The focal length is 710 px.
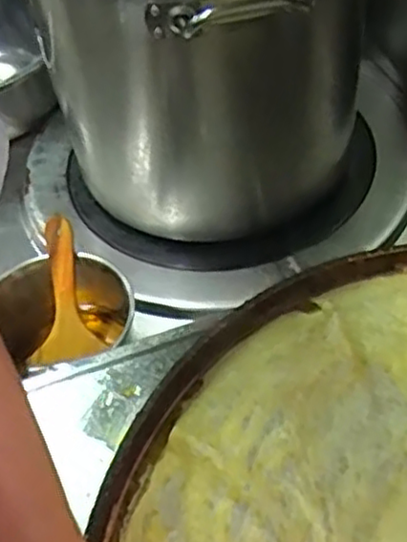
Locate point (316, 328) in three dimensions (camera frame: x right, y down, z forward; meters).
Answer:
(0.092, 0.047, 0.574)

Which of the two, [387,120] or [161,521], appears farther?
[387,120]

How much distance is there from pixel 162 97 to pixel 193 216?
163 millimetres

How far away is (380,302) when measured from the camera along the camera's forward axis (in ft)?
1.923

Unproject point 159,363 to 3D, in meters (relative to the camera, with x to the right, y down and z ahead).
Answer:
(-0.037, 0.077, 0.614)

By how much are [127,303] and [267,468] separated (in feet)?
0.961

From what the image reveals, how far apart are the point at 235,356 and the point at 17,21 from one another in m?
0.776

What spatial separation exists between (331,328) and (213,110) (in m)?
0.325

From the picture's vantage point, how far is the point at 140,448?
519 millimetres

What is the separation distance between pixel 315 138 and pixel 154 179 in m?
0.203

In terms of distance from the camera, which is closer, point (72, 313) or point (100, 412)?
point (100, 412)

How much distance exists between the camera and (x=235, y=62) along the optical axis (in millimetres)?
746

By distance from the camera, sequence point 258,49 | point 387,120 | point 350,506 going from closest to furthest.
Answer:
point 350,506 → point 258,49 → point 387,120

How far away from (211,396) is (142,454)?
0.066 meters

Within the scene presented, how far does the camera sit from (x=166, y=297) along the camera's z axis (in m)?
0.849

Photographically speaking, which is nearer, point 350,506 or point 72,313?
point 350,506

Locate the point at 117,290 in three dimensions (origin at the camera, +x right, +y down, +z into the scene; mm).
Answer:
(-90, 20, 765)

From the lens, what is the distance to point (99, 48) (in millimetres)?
751

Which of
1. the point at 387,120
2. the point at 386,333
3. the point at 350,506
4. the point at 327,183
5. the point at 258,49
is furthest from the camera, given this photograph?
the point at 387,120

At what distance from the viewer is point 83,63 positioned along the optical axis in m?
0.771

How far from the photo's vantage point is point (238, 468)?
50.7cm

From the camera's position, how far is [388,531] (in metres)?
0.479

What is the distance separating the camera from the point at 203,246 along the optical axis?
916 mm
